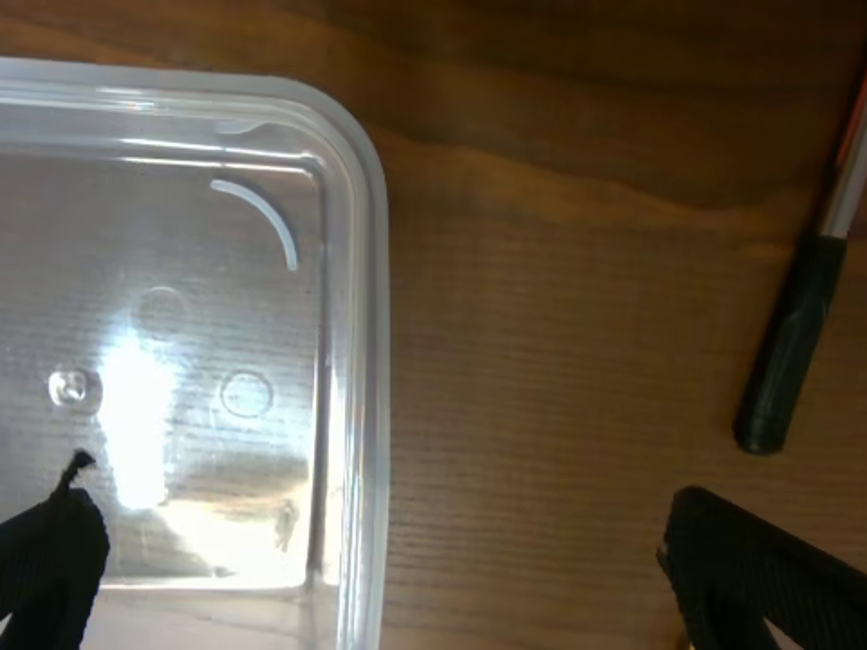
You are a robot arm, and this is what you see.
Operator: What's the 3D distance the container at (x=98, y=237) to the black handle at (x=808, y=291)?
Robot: Roughly 245 mm
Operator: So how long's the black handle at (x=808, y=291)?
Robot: Roughly 81 mm
